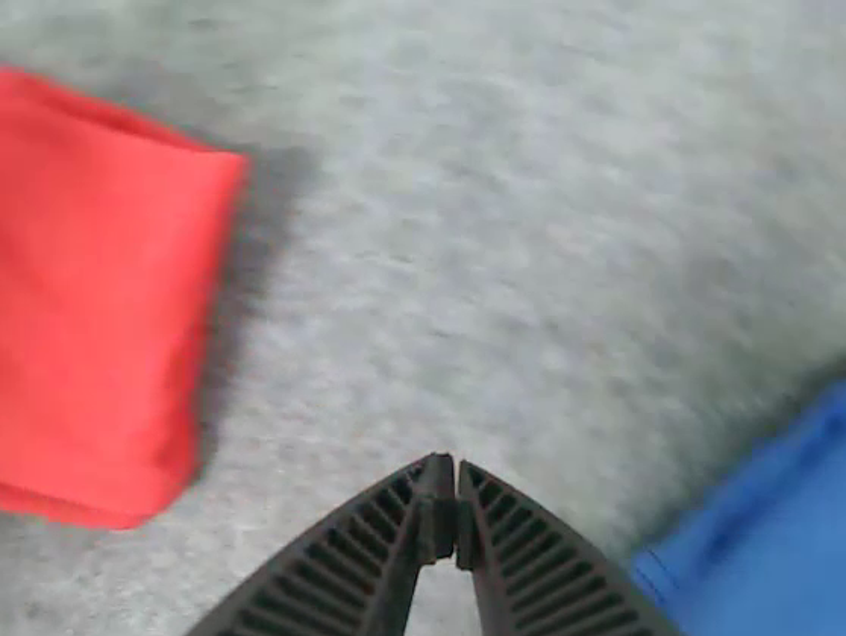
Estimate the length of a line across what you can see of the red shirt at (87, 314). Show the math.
Physical size ≈ 15.0 cm
Edges: (51, 518), (124, 112)
Apparent size = √((124 - 51)² + (518 - 112)²) = 413 px
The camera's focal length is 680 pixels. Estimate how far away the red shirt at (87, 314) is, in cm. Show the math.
Distance from the camera = focal length · physical size / apparent size = 680 · 15.0 / 413 = 24.7 cm
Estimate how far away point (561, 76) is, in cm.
28.0
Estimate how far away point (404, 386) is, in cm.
27.9
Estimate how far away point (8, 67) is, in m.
0.25
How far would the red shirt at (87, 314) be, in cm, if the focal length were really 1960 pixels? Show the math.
Distance from the camera = focal length · physical size / apparent size = 1960 · 15.0 / 413 = 71.2 cm
